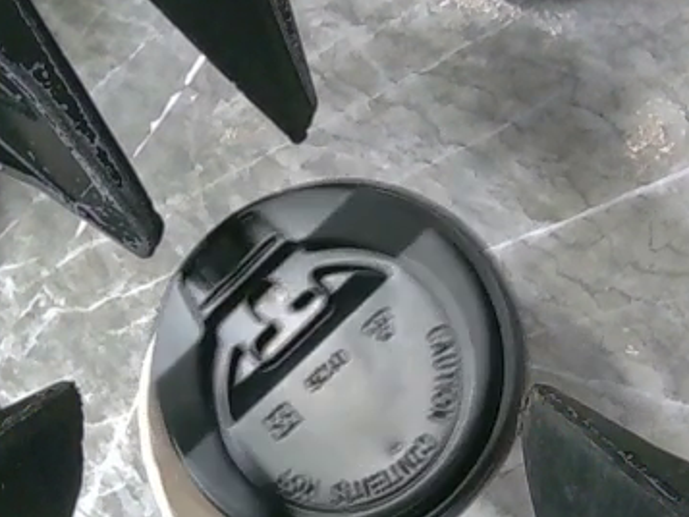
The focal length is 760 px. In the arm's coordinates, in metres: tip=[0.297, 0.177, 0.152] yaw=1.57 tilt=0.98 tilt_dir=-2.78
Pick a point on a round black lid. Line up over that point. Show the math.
Round black lid: pixel (344, 361)
Spot straight below the gripper: (346, 394)
Offset right in the image ≈ -0.001 m
Offset up in the image ≈ 0.008 m
Image right, in the arm's axes = (cos(yaw), sin(yaw)) = (cos(1.57), sin(1.57)) = (0.001, 1.000)
Image up, in the arm's axes = (-sin(yaw), cos(yaw)) = (-1.000, 0.001)
Move = offset right * image right + offset up * image up = -0.001 * (0.001, 1.000) + 0.008 * (-1.000, 0.001) = (-0.008, -0.001) m
New position = tip + move = (0.297, 0.177) + (-0.008, -0.001) = (0.289, 0.176) m
Length of the move = sqrt((-0.008)^2 + (-0.001)^2) = 0.008 m
Lined up before moving (within 0.02 m)? 0.008 < 0.02, so yes
